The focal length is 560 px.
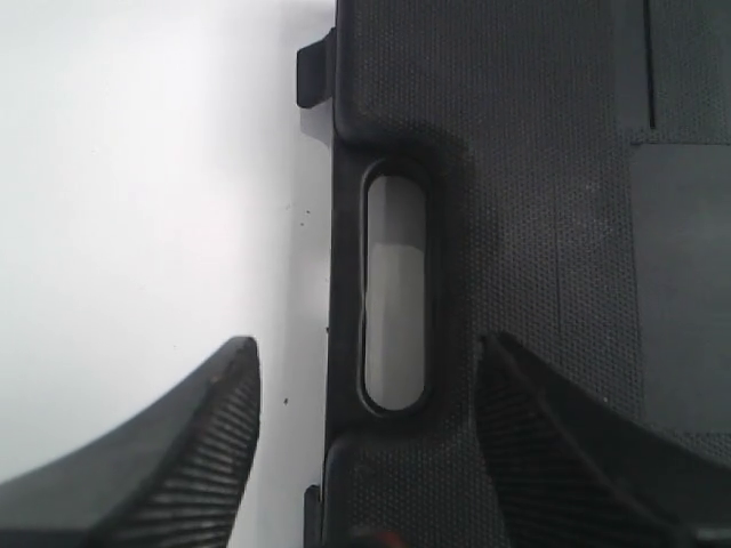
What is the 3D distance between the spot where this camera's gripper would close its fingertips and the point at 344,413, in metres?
0.074

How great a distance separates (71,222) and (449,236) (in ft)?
0.544

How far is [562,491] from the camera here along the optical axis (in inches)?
3.05

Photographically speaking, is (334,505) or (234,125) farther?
(234,125)

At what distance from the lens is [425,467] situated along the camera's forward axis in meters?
0.177

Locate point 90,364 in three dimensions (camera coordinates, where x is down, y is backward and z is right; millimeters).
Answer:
(49, -237, -114)

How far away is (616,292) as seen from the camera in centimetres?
18.8

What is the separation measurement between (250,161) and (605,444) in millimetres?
204

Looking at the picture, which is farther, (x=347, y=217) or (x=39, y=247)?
(x=39, y=247)

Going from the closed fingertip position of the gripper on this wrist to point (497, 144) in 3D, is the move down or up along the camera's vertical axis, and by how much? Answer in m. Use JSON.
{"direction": "up", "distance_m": 0.068}

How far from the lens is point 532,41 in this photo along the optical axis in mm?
202

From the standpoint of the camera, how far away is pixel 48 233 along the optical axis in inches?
9.69

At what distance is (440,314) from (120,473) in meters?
0.137

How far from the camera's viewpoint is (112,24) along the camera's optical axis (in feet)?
0.855

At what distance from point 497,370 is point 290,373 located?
145 millimetres

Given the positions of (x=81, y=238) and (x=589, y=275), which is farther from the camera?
(x=81, y=238)

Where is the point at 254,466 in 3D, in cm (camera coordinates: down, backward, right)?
(8.9, -23.0, -4.5)

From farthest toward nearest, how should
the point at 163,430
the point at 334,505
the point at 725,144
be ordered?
1. the point at 725,144
2. the point at 334,505
3. the point at 163,430

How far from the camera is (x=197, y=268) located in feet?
0.798

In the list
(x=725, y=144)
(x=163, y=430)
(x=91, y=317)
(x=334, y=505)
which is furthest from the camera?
(x=91, y=317)

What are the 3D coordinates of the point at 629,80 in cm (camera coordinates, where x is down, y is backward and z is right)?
(-5.9, -20.0, 9.4)

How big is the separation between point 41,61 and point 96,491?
0.255 metres

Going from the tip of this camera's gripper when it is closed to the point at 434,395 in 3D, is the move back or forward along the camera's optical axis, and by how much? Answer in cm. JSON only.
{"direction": "forward", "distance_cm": 6.9}

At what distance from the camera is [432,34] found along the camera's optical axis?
20.1 centimetres

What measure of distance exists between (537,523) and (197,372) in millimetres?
60

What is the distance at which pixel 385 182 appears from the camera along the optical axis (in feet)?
0.813

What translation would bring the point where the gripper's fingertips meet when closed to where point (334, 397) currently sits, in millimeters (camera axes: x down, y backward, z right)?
(19, -71, -12)
